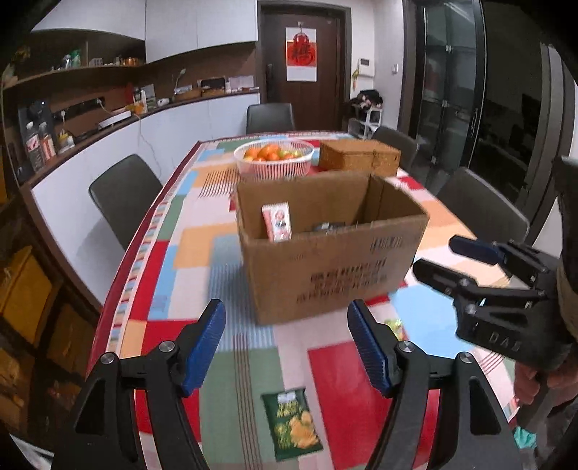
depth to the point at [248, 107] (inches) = 60.5
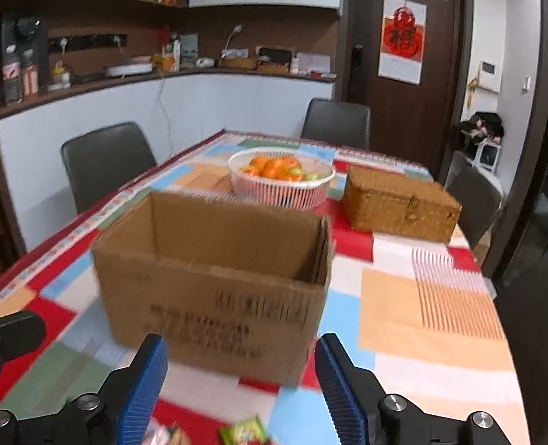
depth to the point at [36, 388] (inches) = 10.4
